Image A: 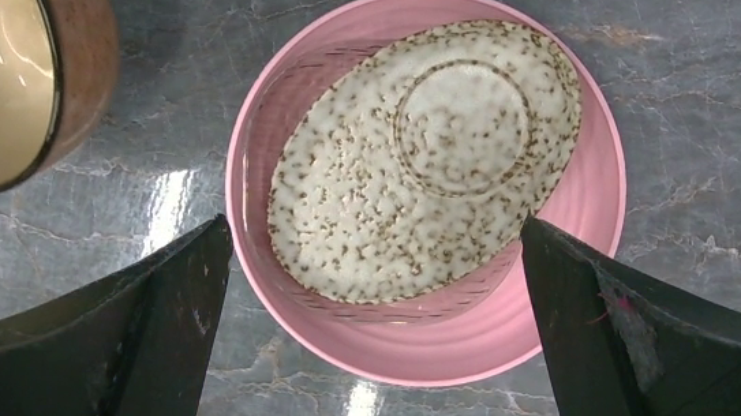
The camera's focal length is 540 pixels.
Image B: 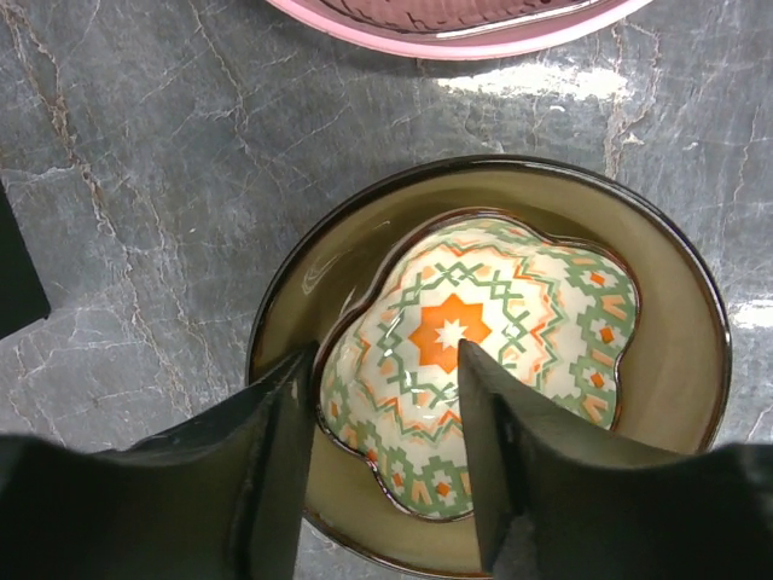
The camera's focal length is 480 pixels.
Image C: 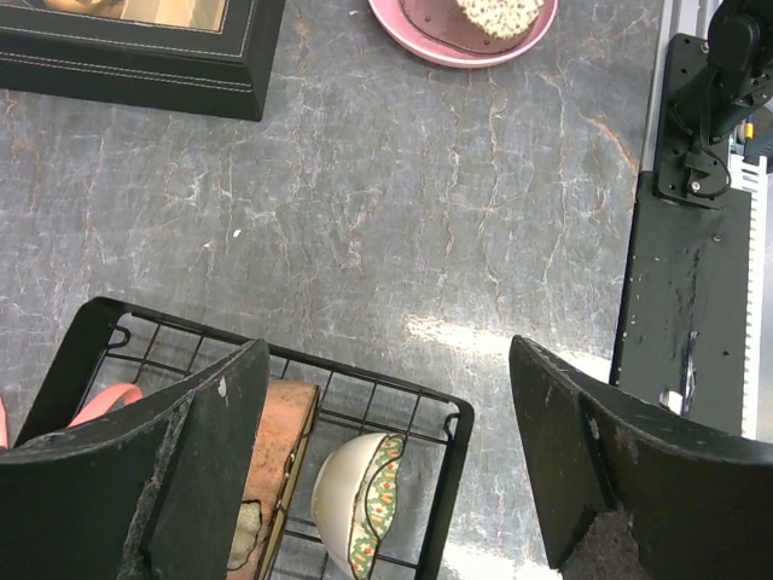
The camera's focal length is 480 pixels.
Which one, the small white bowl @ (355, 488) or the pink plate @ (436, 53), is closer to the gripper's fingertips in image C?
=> small white bowl
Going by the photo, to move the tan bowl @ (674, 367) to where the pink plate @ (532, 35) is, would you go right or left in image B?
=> left
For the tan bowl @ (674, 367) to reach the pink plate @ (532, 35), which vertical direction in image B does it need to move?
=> up
